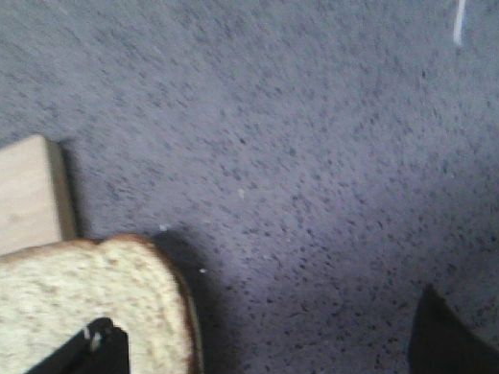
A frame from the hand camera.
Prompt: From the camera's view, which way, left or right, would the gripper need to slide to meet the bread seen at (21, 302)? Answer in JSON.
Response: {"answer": "left"}

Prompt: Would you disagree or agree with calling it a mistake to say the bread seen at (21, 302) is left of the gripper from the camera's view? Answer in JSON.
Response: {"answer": "disagree"}

